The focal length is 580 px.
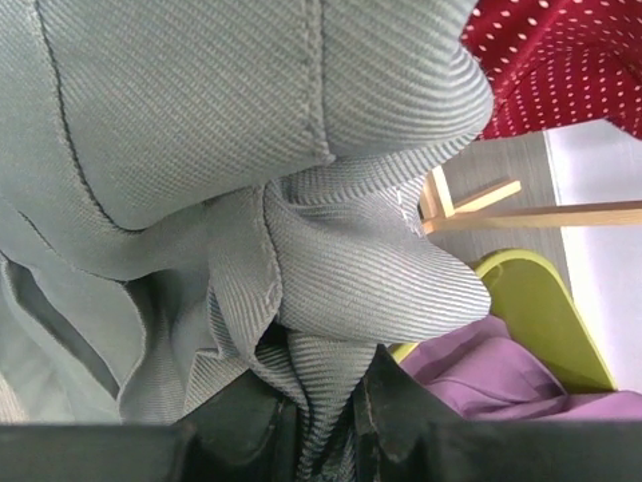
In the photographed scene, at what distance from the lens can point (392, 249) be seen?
0.100m

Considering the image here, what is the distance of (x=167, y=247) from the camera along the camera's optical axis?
0.120m

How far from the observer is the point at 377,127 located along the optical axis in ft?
0.296

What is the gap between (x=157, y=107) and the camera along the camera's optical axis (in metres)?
0.096

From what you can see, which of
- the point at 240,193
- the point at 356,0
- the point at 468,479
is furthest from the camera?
the point at 240,193

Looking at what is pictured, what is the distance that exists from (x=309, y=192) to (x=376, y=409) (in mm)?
39

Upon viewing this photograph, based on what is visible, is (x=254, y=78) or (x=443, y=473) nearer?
(x=443, y=473)

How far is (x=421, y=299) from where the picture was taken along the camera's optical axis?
10.0 cm

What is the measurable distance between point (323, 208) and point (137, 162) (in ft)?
0.109

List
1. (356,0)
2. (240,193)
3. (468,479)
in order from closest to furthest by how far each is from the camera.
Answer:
(468,479)
(356,0)
(240,193)

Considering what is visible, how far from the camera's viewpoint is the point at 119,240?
118 mm

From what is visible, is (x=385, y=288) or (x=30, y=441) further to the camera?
(x=385, y=288)

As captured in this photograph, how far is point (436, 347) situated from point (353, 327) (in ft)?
1.571

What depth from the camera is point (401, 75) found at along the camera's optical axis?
0.279 ft

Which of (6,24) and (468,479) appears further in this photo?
(6,24)

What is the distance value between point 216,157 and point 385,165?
0.093 feet

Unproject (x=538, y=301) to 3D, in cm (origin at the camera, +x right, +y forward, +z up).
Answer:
(20.9, 54.6, -5.8)

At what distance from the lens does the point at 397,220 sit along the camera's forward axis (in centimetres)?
10.6

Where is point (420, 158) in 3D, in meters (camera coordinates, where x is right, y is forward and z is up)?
(0.017, 0.097, 0.014)

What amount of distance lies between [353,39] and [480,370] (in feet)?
1.606

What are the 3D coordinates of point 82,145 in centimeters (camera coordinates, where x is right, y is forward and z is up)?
(-4.2, 10.4, 1.7)

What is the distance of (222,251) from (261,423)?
0.037 meters

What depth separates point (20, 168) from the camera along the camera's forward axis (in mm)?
112
